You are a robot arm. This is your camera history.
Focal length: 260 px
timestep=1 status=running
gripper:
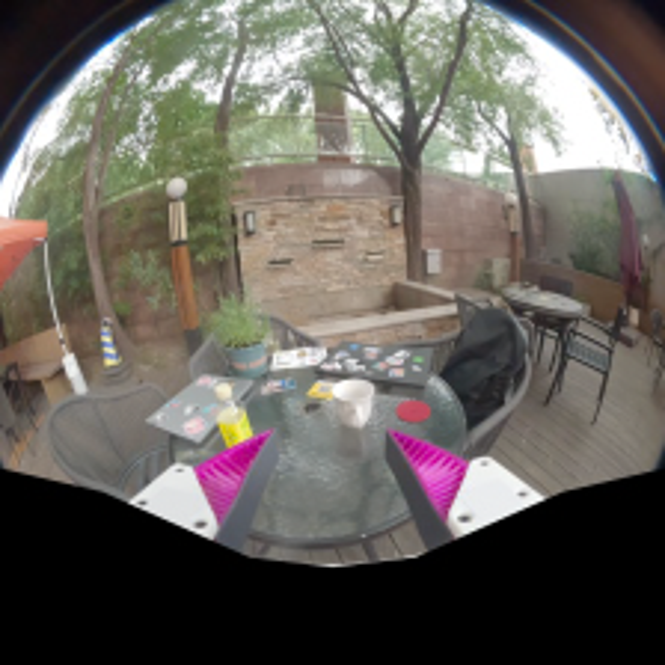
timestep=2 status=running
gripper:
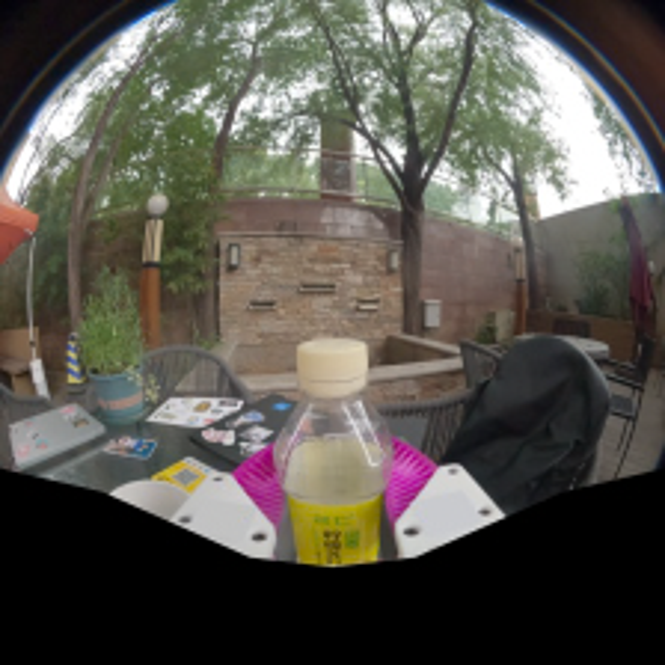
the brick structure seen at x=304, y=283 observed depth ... 3.3 m
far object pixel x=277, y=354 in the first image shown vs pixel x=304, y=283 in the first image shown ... pixel x=304, y=283 in the first image shown
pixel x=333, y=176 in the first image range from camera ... 3.3 m
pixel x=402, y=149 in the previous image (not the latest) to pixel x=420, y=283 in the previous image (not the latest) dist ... 2.3 m
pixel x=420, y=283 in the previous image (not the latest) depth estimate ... 4.2 m
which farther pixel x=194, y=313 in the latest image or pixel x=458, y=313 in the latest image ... pixel x=458, y=313 in the latest image
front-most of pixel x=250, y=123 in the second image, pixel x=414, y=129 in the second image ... pixel x=250, y=123 in the second image
